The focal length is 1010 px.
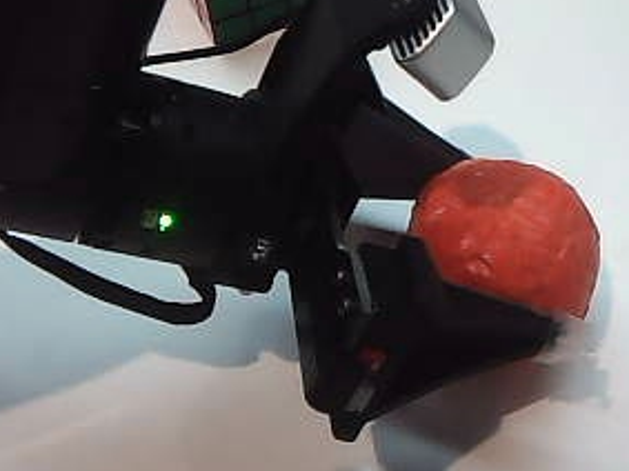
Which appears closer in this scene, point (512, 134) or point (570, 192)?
point (570, 192)

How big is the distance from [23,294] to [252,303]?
0.089 meters

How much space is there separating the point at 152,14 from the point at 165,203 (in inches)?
2.32

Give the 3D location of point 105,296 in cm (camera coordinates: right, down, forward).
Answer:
(-6.8, 1.9, 34.6)

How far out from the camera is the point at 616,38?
46.4 centimetres

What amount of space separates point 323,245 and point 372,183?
0.083m

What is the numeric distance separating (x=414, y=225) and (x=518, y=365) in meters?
0.073

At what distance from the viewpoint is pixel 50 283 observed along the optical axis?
16.42 inches

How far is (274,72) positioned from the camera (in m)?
0.329

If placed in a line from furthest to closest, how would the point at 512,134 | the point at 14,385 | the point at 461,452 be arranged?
the point at 512,134 > the point at 14,385 > the point at 461,452

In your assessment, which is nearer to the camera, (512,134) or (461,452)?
(461,452)

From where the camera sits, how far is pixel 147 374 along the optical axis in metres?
0.393

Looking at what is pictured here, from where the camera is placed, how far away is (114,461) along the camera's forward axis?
377mm

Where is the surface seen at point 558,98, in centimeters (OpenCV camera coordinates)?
(11.1, -6.2, 44.8)

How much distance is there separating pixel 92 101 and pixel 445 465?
0.181 m

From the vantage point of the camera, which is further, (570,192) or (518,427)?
(518,427)

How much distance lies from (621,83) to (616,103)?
1.3 cm

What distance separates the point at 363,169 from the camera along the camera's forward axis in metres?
0.379

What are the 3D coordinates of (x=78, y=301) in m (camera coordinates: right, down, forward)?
(-0.091, 0.025, 0.412)

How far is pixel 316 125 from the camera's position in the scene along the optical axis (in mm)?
314

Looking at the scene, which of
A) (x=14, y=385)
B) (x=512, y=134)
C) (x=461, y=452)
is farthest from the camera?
(x=512, y=134)

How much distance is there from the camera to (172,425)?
15.02 inches

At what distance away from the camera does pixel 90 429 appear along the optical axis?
38.4cm
